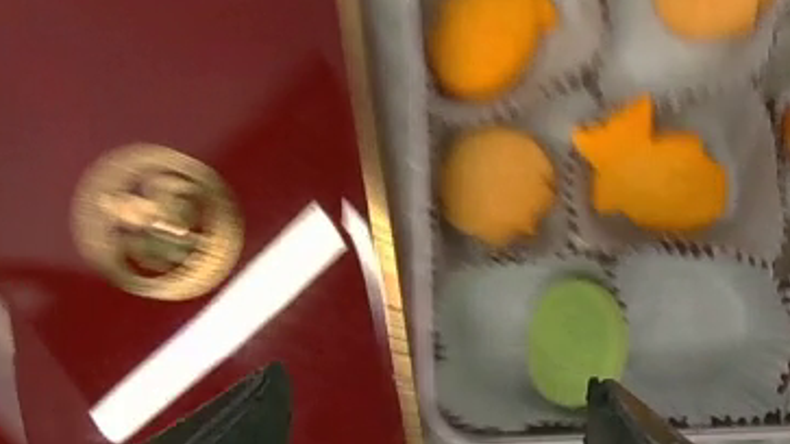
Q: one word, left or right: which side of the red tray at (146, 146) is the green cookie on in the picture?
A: right
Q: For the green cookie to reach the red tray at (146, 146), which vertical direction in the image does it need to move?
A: up
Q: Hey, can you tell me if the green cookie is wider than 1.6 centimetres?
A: yes
